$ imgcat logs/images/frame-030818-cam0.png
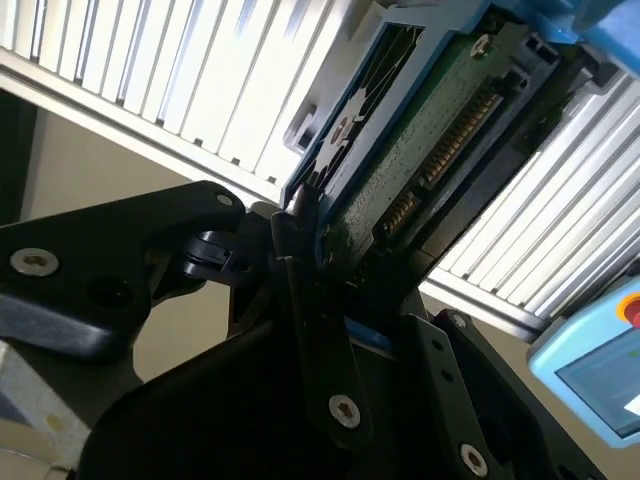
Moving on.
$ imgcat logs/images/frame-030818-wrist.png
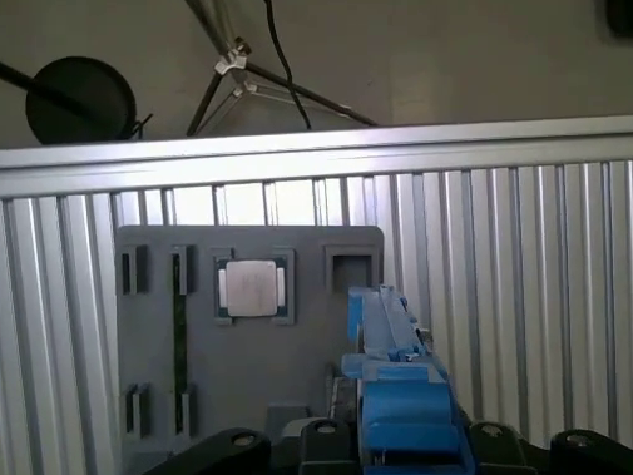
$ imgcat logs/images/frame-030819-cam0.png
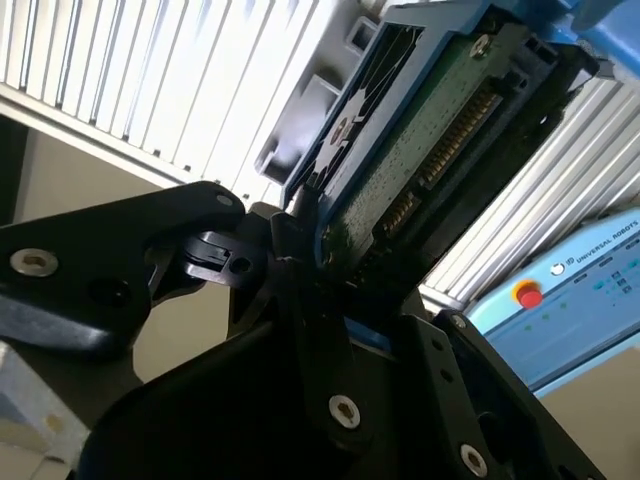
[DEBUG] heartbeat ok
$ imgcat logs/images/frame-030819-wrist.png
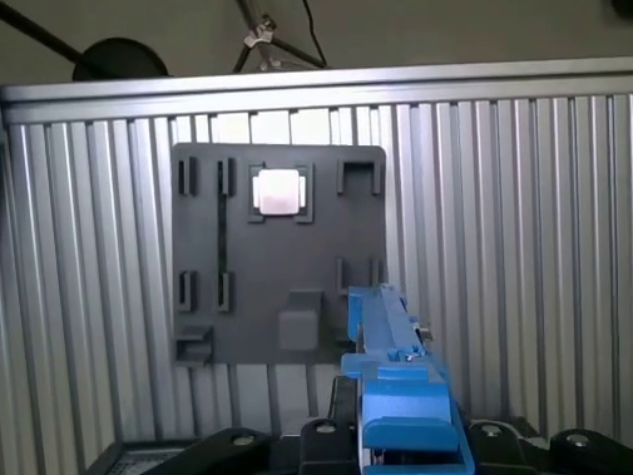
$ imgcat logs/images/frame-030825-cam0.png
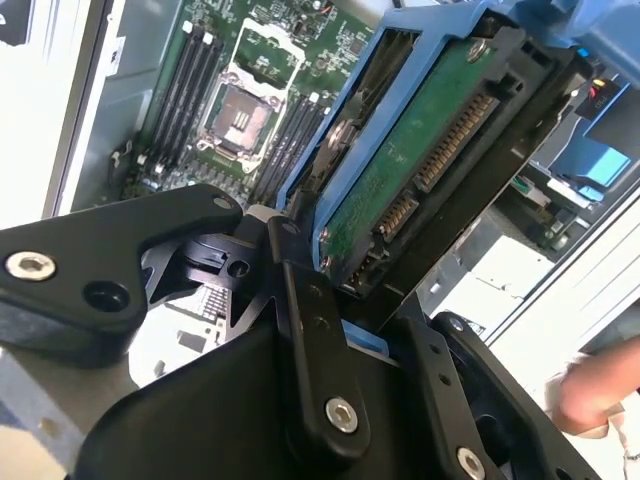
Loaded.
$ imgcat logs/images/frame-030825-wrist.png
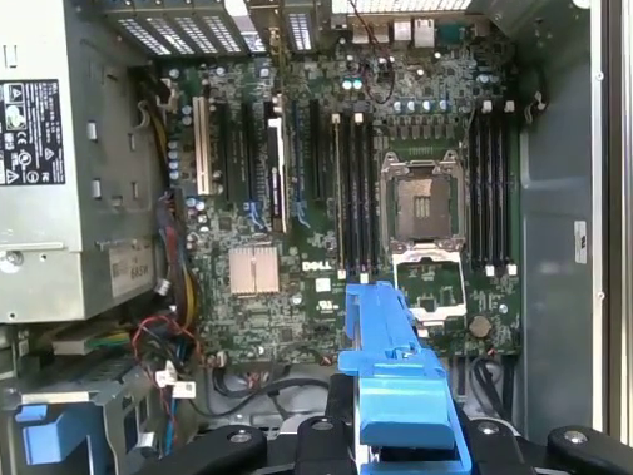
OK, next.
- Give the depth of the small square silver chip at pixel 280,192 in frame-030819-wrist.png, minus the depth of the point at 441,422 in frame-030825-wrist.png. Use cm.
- 37 centimeters
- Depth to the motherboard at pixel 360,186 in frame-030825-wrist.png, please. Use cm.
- 46 centimeters
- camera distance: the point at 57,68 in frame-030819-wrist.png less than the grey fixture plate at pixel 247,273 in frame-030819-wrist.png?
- nope
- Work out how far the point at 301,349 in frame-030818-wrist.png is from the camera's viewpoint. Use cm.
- 39 centimeters
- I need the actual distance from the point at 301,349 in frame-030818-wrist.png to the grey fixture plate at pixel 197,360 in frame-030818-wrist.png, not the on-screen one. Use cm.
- 8 centimeters
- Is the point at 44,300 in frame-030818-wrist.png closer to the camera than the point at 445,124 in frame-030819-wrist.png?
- yep
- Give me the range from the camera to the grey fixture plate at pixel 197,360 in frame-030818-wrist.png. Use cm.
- 39 centimeters
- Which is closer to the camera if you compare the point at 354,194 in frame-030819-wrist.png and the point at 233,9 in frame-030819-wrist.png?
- the point at 354,194 in frame-030819-wrist.png
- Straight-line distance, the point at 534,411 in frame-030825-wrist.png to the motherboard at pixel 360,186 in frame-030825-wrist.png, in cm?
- 27 centimeters
